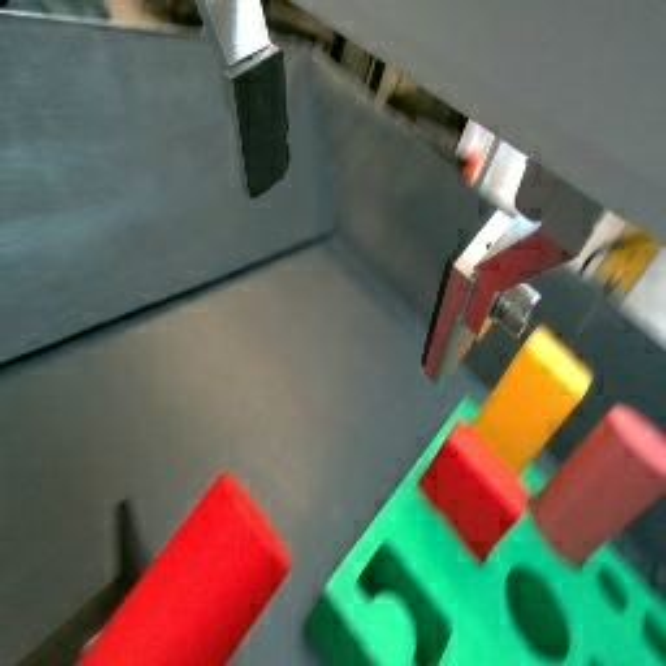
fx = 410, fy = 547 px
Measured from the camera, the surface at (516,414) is 333 millimetres away.
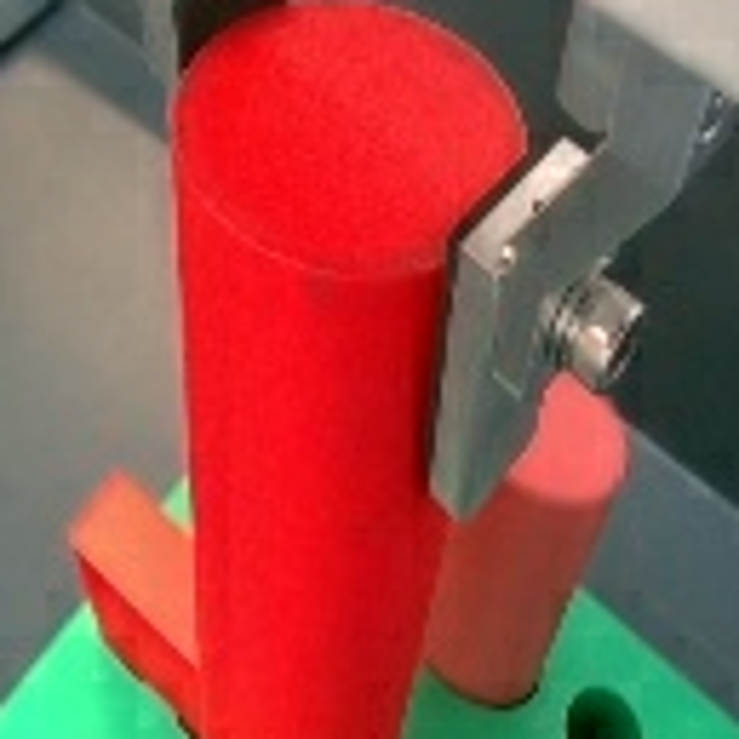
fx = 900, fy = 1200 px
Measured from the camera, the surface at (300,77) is 133 millimetres away.
